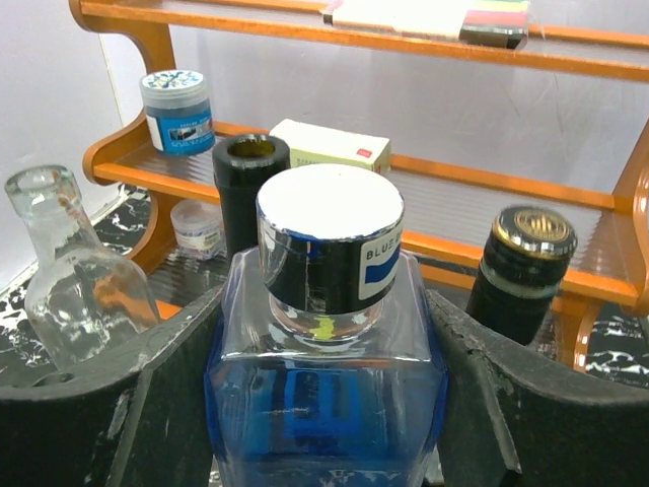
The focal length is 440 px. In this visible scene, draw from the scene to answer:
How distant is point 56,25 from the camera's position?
545 mm

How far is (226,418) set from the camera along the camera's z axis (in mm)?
114

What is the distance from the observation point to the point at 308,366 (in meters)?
0.108

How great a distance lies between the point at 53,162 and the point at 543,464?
65.4cm

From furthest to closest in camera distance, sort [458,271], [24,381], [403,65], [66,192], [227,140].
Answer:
[458,271] > [403,65] > [24,381] > [66,192] > [227,140]

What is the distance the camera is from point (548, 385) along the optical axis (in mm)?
72

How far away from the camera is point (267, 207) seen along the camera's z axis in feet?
0.324

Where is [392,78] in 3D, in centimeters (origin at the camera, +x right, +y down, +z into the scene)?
(8.0, -19.1, 50.9)

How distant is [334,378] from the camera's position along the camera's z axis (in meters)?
0.108

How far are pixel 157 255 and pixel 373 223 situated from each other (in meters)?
0.491

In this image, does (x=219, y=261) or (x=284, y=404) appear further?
(x=219, y=261)

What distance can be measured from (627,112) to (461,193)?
0.715ft

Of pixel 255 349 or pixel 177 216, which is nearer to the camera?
pixel 255 349

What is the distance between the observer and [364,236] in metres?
0.093

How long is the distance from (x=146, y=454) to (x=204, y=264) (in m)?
0.472

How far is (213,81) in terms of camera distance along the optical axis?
58.5cm

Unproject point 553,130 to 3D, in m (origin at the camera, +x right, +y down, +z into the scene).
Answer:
(0.259, -0.128, 0.490)

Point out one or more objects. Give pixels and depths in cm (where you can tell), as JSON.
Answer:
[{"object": "gold-capped dark bottle", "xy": [524, 269], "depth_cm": 14.8}, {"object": "open-necked dark bottle", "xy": [250, 183]}]
